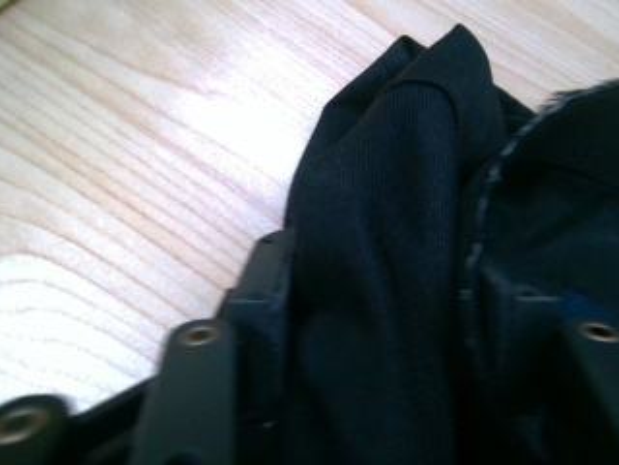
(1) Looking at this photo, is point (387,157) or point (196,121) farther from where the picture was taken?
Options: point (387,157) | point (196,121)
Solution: point (196,121)
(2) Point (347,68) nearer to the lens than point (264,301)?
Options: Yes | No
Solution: No
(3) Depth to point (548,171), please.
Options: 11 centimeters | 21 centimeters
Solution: 11 centimeters
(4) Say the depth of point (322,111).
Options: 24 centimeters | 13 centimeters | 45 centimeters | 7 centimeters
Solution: 13 centimeters
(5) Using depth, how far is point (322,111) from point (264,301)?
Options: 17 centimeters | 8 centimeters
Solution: 8 centimeters
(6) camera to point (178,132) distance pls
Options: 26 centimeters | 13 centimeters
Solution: 13 centimeters
